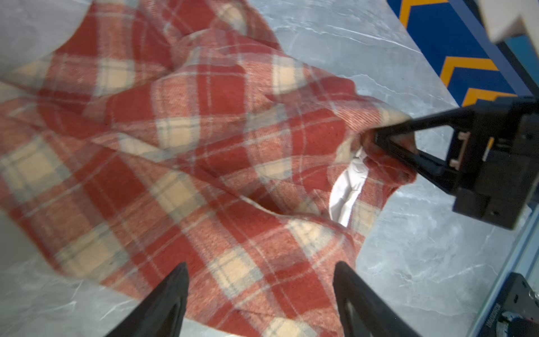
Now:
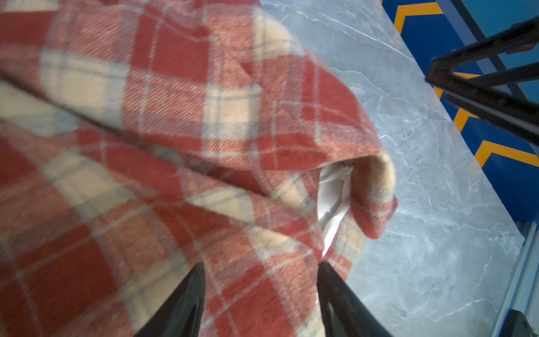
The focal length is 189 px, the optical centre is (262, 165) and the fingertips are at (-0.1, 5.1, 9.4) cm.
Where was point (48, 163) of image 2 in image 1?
[154, 183]
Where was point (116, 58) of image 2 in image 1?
[192, 113]
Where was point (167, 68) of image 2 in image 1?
[220, 109]
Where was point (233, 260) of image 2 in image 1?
[281, 254]
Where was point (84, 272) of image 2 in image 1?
[183, 255]
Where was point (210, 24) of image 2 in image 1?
[245, 66]
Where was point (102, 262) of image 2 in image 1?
[191, 249]
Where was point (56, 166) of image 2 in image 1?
[159, 184]
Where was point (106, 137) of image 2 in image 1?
[192, 155]
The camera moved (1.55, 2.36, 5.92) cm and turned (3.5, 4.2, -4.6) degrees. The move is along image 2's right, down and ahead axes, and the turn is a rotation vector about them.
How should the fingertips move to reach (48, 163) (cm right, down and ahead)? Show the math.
In image 1: (154, 183)
Lens distortion: small
With the camera's turn undone = (154, 183) rotated by (-3.5, -4.2, 4.6) degrees = (132, 186)
Shift in x = 132 - 48 = 84 px
Pixels from centre = 132 - 262 = -130 px
Depth = (focal length * move right - pixels from centre * move ahead) / shift = (189 * 1.55 - (-130) * 5.92) / 84 = (292.95 - (-769.6)) / 84 = 1062.55 / 84 = 12.6 cm
Right of the camera = (x - centre x) * depth / focal length = (48 - 262) * 12.6 / 189 = -14.3 cm
Down from the camera = (y - centre y) * depth / focal length = (163 - 165) * 12.6 / 189 = -0.1 cm
From the fingertips = (right, down, depth) - fingertips = (-14.3, -0.1, 12.6) - (-0.1, 5.1, 9.4) = (-14.2, -5.2, 3.2) cm
Would the fingertips close on that exact spot? no
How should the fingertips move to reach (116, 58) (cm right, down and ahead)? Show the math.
In image 1: (192, 113)
Lens distortion: small
With the camera's turn undone = (192, 113) rotated by (-3.5, -4.2, 4.6) degrees = (181, 118)
Shift in x = 181 - 116 = 65 px
Pixels from centre = 181 - 262 = -81 px
Depth = (focal length * move right - pixels from centre * move ahead) / shift = (189 * 1.55 - (-81) * 5.92) / 65 = (292.95 - (-479.52)) / 65 = 772.47 / 65 = 11.9 cm
Right of the camera ≈ -9.2 cm
Down from the camera ≈ -6.3 cm
From the fingertips = (right, down, depth) - fingertips = (-9.2, -6.3, 11.9) - (-0.1, 5.1, 9.4) = (-9.1, -11.4, 2.5) cm
Would the fingertips close on that exact spot? no
